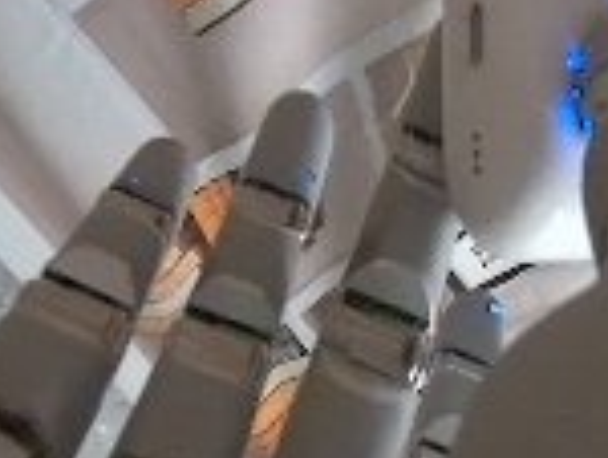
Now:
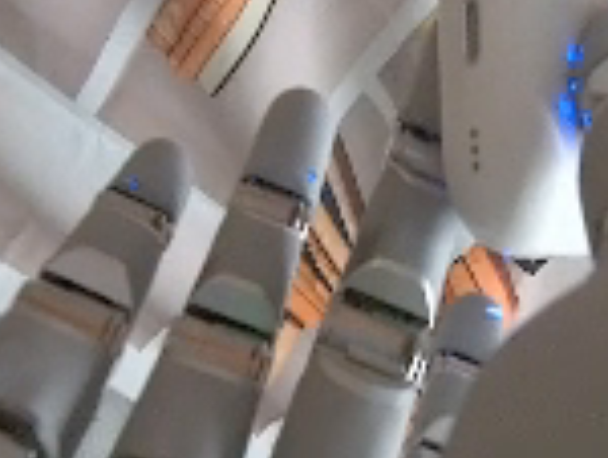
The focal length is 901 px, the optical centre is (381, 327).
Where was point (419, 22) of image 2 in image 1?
[422, 31]
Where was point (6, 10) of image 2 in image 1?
out of view
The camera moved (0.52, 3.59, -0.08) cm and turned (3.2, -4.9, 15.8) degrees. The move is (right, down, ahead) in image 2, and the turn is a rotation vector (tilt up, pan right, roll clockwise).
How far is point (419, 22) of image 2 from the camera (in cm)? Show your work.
Same point in image 1: (422, 31)
Lens distortion: small, but non-square pixels can throw off triangulation
Estimated depth ≈ 61.7 cm
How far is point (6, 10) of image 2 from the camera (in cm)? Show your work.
Same point in image 1: out of view, so can't triangulate
Estimated depth ≈ 62.0 cm
